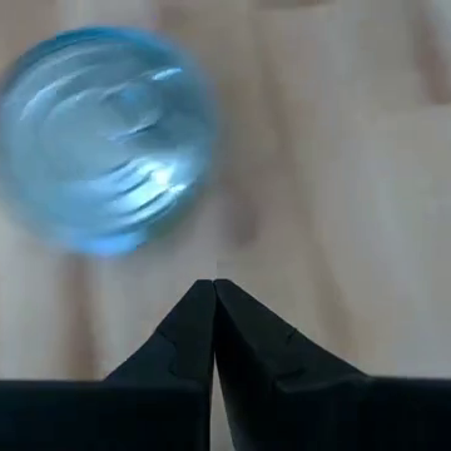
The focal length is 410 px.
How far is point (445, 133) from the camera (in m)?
0.18
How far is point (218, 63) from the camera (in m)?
0.19
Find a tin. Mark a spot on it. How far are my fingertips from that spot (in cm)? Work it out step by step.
Where the fingertips would meet: pixel (216, 300), depth ≈ 11.0 cm
Tin: pixel (100, 138), depth ≈ 16.9 cm
Forward = object depth − fingertip depth = 16.9 − 11.0 = 5.9 cm
Right of the fingertips ≈ -4.3 cm
Down from the fingertips ≈ -5.7 cm
Straight-line distance = √(forward² + right² + down²) = √(5.9² + (-4.3)² + (-5.7)²) = 9.3 cm
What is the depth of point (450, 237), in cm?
16.9
